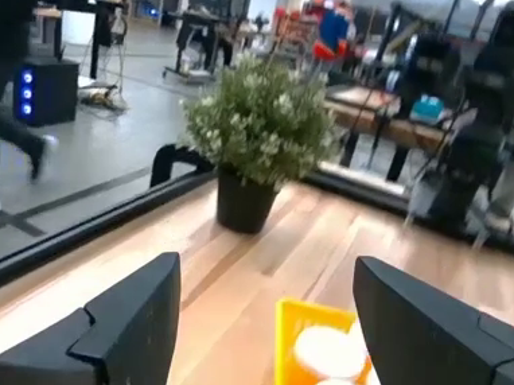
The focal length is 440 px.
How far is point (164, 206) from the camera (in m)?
0.593
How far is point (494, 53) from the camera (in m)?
0.471
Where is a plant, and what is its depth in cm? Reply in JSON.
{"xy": [260, 124], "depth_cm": 48.1}
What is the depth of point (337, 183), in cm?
77.5
